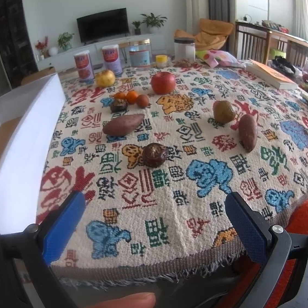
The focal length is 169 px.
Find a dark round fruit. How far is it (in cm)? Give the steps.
Position in the image: (155, 155)
Edge pixels: (142, 152), (166, 158)
Apparent size = √((166 - 142)² + (158 - 152)²) = 25 px
Real size ≈ 3.9 cm
Depth = focal length × real size / apparent size = 169 × 3.9 / 25 = 26.4 cm
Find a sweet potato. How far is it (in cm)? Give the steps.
Position in the image: (123, 124)
Edge pixels: (102, 129), (141, 123)
Apparent size = √((141 - 102)² + (129 - 123)²) = 39 px
Real size ≈ 7.6 cm
Depth = focal length × real size / apparent size = 169 × 7.6 / 39 = 32.9 cm
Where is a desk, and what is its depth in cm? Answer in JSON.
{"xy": [211, 190], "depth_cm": 22.3}
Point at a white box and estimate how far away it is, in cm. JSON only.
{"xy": [19, 138], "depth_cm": 20.8}
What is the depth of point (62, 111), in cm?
43.2
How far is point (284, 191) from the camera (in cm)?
20.2
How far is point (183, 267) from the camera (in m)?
0.159
